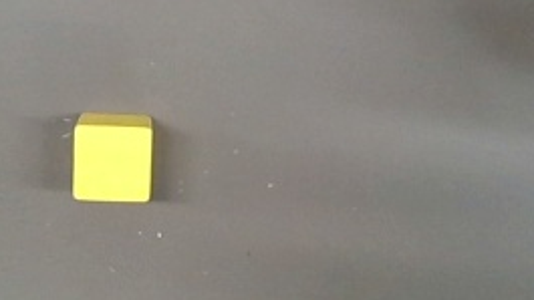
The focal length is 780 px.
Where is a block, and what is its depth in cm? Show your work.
Position in the image: (111, 158)
Opposite edges: (113, 113), (113, 202)
Size in pixels = 202 − 113 = 89 px
Actual size ≈ 5.8 cm
Distance from the camera = focal length × actual size / size in pixels = 780 × 5.8 / 89 = 50.8 cm
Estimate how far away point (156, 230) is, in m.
0.561
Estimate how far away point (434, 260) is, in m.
0.571
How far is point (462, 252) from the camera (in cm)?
57.1
